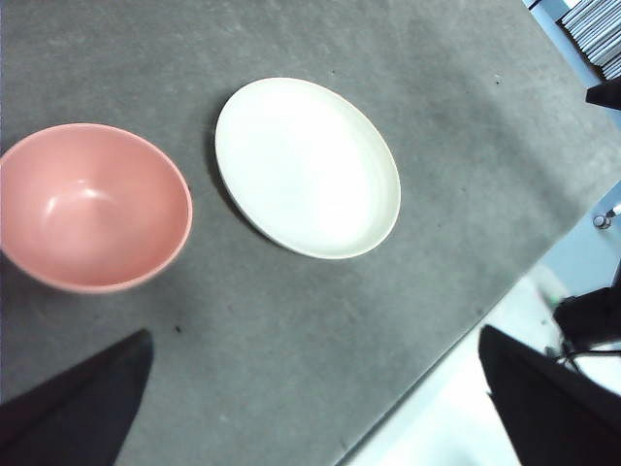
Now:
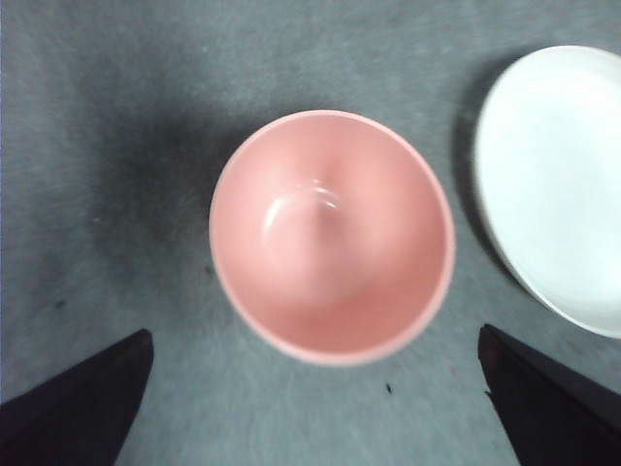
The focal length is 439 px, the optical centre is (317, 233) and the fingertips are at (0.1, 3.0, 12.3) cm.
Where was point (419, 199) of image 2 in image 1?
[168, 182]
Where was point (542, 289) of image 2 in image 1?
[288, 240]
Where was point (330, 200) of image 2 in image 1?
[101, 196]
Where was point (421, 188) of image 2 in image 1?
[167, 173]
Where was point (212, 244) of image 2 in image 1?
out of view
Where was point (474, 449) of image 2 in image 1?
[255, 358]
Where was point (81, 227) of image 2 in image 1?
out of view
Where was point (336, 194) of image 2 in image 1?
[105, 191]
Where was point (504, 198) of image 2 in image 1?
[247, 183]
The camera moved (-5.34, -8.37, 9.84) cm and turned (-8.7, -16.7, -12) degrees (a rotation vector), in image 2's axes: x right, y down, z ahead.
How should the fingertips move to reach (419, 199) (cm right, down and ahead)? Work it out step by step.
Match in image 1: (168, 182)
Lens distortion: small
Without the rotation = (168, 182) rotated by (8.7, 16.7, 12) degrees = (318, 101)
Disparity in x = 318 - 419 = -101 px
Pixels from centre = 318 - 317 = 1 px
Depth = (focal length * move right - pixels from centre * move ahead) / disparity = (439 * (-5.34) - 1 * 9.84) / (-101) = (-2344.26 - 9.84) / (-101) = -2354.1 / (-101) = 23.3 cm
Right of the camera = (x - centre x) * depth / focal length = (419 - 317) * 23.3 / 439 = 5.4 cm
Down from the camera = (y - centre y) * depth / focal length = (199 - 233) * 23.3 / 439 = -1.8 cm
Offset = (right, down, depth) - fingertips = (5.4, -1.8, 23.3) - (0.1, 3.0, 12.3) = (5.3, -4.8, 11.0) cm
Is that point where the fingertips would close? no
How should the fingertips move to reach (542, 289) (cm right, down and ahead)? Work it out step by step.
Match in image 1: (288, 240)
Lens distortion: small
Without the rotation = (288, 240) rotated by (8.7, 16.7, 12) degrees = (424, 180)
Disparity in x = 424 - 542 = -118 px
Pixels from centre = 424 - 317 = 107 px
Depth = (focal length * move right - pixels from centre * move ahead) / disparity = (439 * (-5.34) - 107 * 9.84) / (-118) = (-2344.26 - 1052.88) / (-118) = -3397.14 / (-118) = 28.8 cm
Right of the camera = (x - centre x) * depth / focal length = (542 - 317) * 28.8 / 439 = 14.8 cm
Down from the camera = (y - centre y) * depth / focal length = (289 - 233) * 28.8 / 439 = 3.7 cm
Offset = (right, down, depth) - fingertips = (14.8, 3.7, 28.8) - (0.1, 3.0, 12.3) = (14.7, 0.7, 16.5) cm
Is that point where the fingertips would close? no
